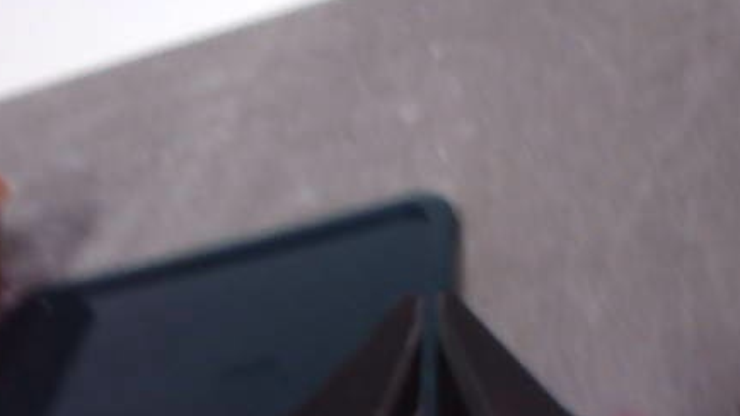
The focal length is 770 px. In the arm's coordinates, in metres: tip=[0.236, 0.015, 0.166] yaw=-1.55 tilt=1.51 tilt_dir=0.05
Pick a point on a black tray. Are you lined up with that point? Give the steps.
Black tray: pixel (205, 345)
Spot straight below the gripper: below the image
Offset right in the image ≈ -0.156 m
Offset up in the image ≈ 0.186 m
Image right, in the arm's axes = (cos(yaw), sin(yaw)) = (cos(-1.55), sin(-1.55)) = (0.021, -1.000)
Image up, in the arm's axes = (-sin(yaw), cos(yaw)) = (1.000, 0.021)
Move = offset right * image right + offset up * image up = -0.156 * (0.021, -1.000) + 0.186 * (1.000, 0.021) = (0.183, 0.160) m
Goal = tip + move = (0.236, 0.015) + (0.183, 0.160) = (0.419, 0.175) m
Distance to move = sqrt(0.183^2 + 0.160^2) = 0.243 m
Lined up (within 0.02 m)? 0.243 >= 0.02, so no
